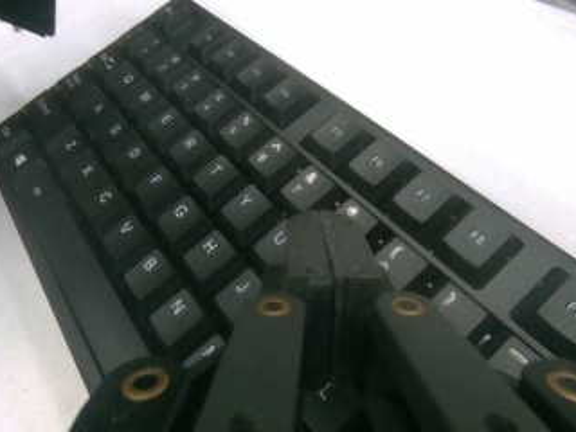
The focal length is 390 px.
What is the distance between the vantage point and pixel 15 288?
0.521ft

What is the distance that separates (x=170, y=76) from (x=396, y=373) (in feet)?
0.516

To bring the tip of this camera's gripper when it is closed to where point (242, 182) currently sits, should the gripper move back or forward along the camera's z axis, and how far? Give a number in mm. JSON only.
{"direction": "forward", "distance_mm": 24}

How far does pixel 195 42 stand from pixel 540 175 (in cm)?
15.2

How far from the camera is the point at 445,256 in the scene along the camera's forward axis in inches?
4.39

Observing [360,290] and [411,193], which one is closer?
[360,290]

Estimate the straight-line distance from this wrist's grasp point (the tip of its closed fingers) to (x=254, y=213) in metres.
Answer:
0.025

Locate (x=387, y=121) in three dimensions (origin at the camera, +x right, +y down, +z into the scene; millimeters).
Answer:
(42, -39, 163)

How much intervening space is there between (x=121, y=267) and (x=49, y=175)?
62 millimetres

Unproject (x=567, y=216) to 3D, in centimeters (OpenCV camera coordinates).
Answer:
(9.3, 0.0, 13.0)

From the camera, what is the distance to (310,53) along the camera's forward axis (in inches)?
7.61

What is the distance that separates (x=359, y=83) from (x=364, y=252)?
0.118 m

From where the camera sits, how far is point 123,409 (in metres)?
0.050

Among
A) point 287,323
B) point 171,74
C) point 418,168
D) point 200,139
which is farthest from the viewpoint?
point 171,74

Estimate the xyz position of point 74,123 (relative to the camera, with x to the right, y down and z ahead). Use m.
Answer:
(-0.097, -0.042, 0.176)

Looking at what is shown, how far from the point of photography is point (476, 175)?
144mm

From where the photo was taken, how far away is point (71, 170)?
15.8 centimetres

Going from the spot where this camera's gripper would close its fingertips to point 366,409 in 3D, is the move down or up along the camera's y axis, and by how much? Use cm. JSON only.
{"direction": "down", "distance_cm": 3.2}

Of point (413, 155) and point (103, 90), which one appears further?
point (103, 90)

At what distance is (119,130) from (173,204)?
49mm

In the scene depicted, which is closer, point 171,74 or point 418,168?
point 418,168

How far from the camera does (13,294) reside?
15.8cm

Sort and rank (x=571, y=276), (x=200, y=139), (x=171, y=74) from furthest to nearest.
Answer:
1. (x=171, y=74)
2. (x=200, y=139)
3. (x=571, y=276)

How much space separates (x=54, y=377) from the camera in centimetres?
13.7

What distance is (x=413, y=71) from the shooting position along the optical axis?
0.573ft

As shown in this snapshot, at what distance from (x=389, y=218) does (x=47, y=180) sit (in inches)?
5.37

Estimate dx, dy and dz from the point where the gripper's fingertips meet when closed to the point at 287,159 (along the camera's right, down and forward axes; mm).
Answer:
(-8, -26, 23)
